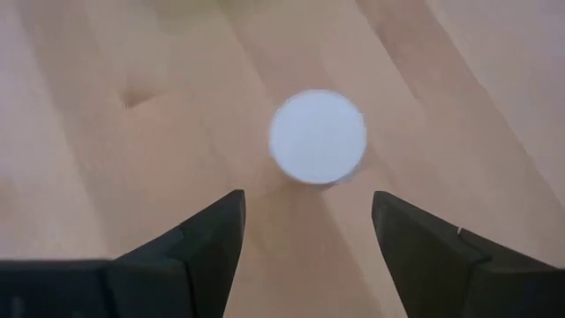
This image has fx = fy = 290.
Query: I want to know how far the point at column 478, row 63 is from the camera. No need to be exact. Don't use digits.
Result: eight inches
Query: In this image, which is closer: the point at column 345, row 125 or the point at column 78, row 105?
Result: the point at column 345, row 125
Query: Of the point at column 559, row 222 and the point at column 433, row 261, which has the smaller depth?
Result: the point at column 433, row 261
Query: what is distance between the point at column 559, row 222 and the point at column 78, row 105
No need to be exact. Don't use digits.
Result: fourteen inches
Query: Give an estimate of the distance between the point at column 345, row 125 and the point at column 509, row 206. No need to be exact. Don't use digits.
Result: six inches
